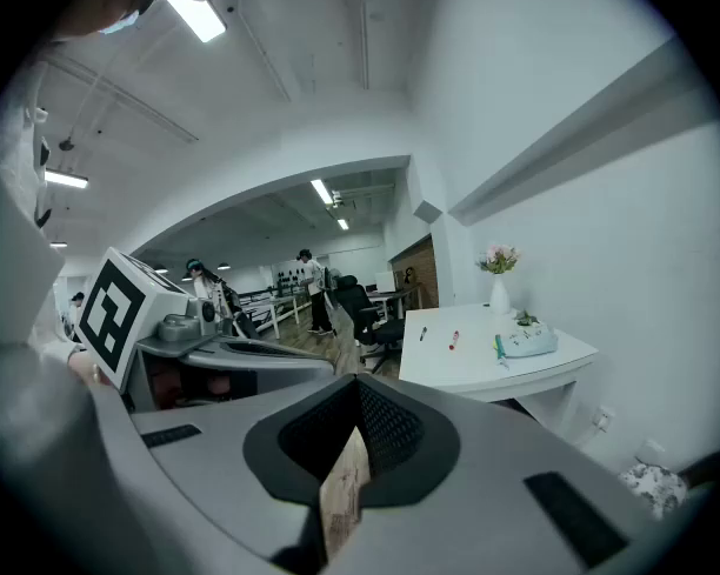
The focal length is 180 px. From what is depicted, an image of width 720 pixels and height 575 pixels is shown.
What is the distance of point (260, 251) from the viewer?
4.749m

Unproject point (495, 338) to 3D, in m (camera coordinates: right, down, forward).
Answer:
(0.427, 0.160, 0.471)

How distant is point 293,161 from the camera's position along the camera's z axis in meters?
1.558

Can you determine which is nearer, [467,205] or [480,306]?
[480,306]

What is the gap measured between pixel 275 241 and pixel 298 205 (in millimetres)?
1403

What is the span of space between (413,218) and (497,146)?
2.147 metres

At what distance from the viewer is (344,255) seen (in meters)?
4.906

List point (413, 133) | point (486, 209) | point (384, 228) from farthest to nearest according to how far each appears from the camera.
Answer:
point (384, 228) → point (413, 133) → point (486, 209)

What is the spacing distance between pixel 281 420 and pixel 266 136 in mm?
2550

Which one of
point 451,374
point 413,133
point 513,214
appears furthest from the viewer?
point 413,133

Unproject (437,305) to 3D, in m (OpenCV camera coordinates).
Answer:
(1.187, 0.274, 2.612)

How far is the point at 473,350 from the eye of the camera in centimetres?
48.7

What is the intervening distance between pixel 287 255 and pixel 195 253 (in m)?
2.665

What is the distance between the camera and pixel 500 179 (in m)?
0.759

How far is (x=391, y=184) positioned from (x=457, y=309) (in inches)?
138.05

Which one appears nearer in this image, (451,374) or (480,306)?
(451,374)

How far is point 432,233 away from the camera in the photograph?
178.9 cm

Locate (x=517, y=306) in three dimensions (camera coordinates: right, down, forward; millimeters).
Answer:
(980, 119, 899)

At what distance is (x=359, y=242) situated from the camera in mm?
4845

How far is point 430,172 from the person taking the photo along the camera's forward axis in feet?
4.610

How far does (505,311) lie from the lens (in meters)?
0.724

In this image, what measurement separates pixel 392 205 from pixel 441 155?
10.026 ft

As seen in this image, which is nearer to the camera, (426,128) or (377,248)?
(426,128)
